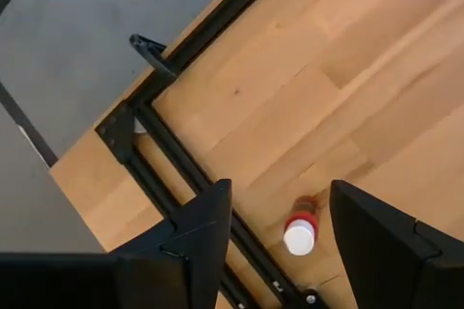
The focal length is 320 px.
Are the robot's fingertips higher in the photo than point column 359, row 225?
yes
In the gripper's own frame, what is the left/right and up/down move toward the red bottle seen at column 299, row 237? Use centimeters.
right: 3.2 centimeters, down: 12.5 centimeters
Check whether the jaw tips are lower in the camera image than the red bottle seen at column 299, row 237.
no
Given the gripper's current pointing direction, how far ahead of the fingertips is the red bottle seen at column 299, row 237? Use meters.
roughly 0.138 meters
